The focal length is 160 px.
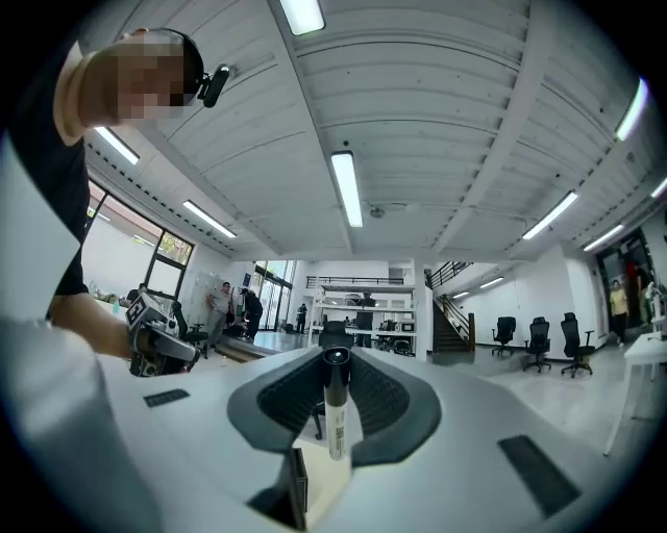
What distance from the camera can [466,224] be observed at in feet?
7.523

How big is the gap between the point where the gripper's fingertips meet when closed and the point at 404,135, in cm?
192.4

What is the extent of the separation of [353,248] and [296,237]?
131.4cm

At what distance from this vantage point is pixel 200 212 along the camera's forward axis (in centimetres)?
202.7

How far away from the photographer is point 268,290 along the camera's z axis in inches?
217.89

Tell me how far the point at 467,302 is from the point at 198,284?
325.26 inches

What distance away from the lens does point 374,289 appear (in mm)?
3006

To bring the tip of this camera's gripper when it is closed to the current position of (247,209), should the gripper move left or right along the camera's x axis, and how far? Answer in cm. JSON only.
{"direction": "left", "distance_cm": 158.5}

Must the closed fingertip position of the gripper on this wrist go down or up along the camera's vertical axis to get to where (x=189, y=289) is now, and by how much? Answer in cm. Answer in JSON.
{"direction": "down", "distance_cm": 42.8}

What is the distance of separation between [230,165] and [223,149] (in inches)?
9.77

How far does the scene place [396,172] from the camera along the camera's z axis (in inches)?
65.94

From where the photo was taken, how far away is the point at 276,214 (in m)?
2.546

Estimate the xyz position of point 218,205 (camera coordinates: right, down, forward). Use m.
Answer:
(-1.936, -1.058, 2.169)

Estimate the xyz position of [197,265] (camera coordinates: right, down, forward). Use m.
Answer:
(-3.604, -0.087, 3.375)

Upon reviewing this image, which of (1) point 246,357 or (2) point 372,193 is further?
(1) point 246,357

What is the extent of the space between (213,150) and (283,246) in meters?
2.648

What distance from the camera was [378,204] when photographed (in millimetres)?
2252

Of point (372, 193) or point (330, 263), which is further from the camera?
point (330, 263)

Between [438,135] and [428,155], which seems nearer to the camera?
[438,135]

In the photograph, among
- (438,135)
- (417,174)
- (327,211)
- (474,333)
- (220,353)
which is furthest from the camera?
(474,333)

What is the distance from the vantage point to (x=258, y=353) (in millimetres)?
3146

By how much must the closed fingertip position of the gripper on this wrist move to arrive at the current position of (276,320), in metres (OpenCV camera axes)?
(-2.169, 1.845, 5.437)

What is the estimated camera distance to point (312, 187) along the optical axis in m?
2.058

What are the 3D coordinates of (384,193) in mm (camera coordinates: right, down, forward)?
(680, -1062, 2024)

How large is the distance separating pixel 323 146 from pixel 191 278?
13.040 ft

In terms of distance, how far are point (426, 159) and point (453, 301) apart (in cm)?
610.8

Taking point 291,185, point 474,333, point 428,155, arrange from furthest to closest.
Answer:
point 474,333
point 291,185
point 428,155
